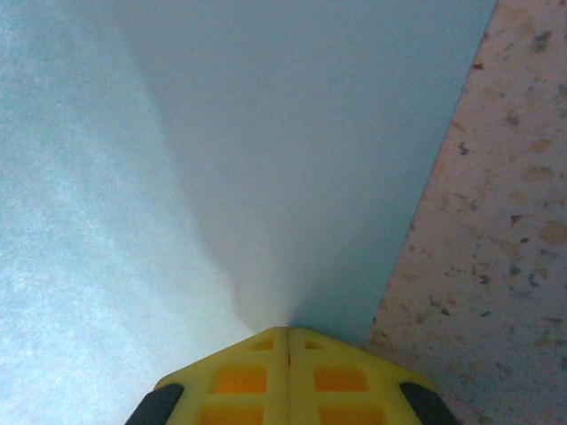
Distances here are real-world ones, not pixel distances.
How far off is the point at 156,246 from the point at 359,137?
7.3 cm

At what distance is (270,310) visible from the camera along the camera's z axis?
94 mm

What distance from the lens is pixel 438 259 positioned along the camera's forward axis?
0.221 ft

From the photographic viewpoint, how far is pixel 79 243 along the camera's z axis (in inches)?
5.10

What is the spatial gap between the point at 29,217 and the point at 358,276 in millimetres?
132

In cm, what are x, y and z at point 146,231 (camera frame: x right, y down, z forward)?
(-4.3, 0.6, 11.1)

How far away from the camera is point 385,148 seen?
0.07 metres

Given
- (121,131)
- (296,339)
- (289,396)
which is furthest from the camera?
(121,131)

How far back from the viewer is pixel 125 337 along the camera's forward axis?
134mm

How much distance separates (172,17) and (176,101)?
0.02 m

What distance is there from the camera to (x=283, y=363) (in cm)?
7.1

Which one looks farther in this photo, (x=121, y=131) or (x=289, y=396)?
(x=121, y=131)

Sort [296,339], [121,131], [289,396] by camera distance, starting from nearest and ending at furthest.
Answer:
1. [289,396]
2. [296,339]
3. [121,131]

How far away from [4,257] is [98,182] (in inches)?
2.84

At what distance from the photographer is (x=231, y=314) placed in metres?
0.10

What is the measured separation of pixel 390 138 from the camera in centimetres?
6.6

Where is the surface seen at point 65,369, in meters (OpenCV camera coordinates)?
(-0.100, 0.072, 0.160)

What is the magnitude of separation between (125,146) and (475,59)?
9.2 cm

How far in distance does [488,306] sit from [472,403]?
23 mm

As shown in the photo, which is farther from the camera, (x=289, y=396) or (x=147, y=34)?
(x=147, y=34)

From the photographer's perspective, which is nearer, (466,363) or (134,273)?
(466,363)

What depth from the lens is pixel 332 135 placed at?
72 mm

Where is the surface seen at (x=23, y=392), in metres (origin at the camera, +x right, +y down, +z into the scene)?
(-0.130, 0.090, 0.174)
